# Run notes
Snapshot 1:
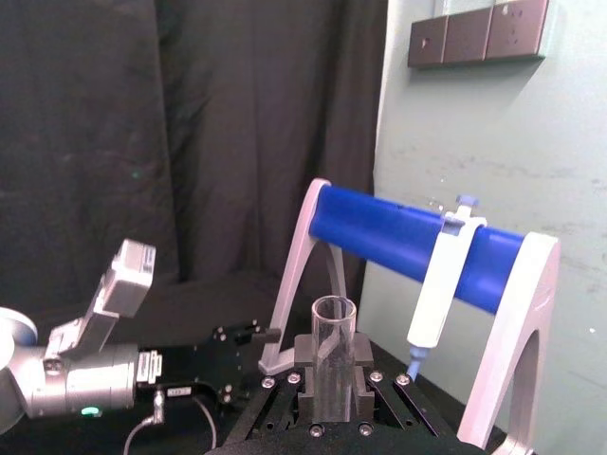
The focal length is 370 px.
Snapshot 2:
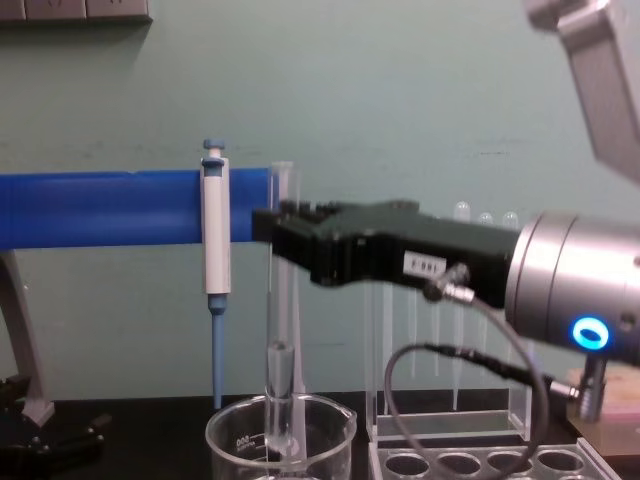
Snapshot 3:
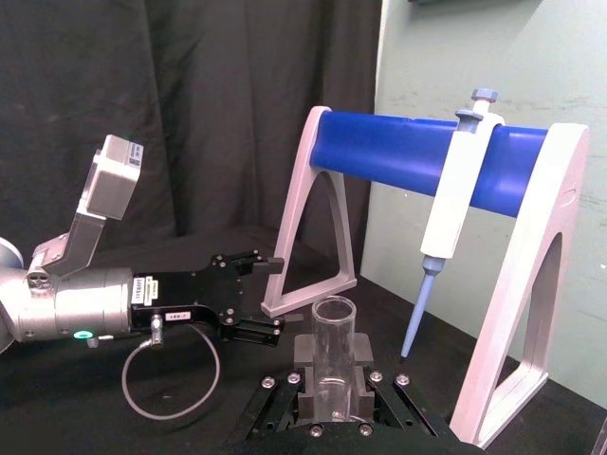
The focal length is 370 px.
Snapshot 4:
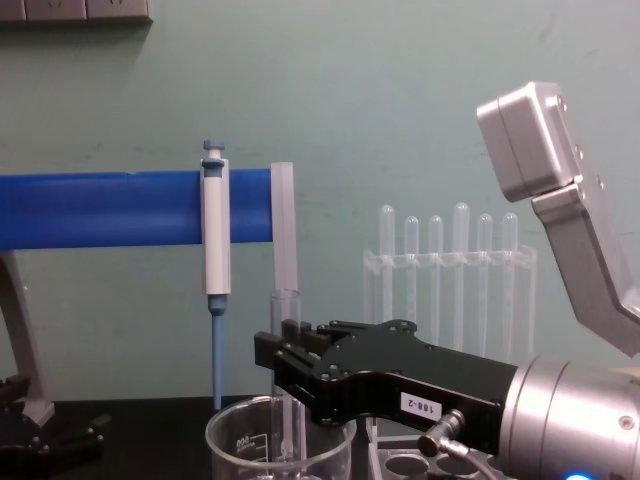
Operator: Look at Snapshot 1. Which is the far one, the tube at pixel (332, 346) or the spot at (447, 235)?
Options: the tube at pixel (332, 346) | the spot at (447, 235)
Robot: the spot at (447, 235)
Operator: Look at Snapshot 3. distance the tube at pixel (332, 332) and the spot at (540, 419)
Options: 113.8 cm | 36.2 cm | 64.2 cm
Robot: 36.2 cm
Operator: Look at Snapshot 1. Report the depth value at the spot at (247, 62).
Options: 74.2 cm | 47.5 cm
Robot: 74.2 cm
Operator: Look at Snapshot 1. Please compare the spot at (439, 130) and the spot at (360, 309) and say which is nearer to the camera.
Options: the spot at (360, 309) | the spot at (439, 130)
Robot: the spot at (439, 130)
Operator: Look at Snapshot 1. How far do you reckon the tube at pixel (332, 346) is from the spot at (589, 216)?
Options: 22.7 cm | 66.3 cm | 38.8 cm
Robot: 66.3 cm
